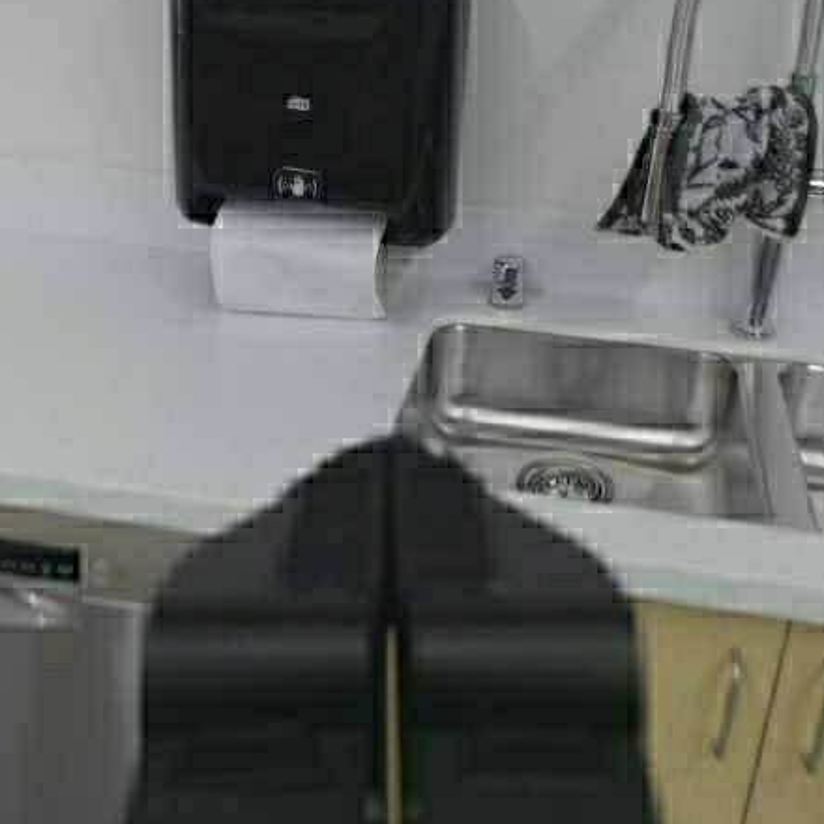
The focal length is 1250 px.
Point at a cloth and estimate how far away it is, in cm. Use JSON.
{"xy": [742, 154], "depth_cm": 120.8}
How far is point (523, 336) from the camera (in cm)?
136.4
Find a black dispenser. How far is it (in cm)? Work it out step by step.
Location: (317, 51)
Endpoints: (175, 94), (459, 94)
Size in pixels = 459 - 175 = 284 px
True size ≈ 28.9 cm
Depth = focal length · true size / size in pixels = 1250 · 28.9 / 284 = 127.2 cm
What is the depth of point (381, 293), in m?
1.408
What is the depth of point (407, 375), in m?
1.240
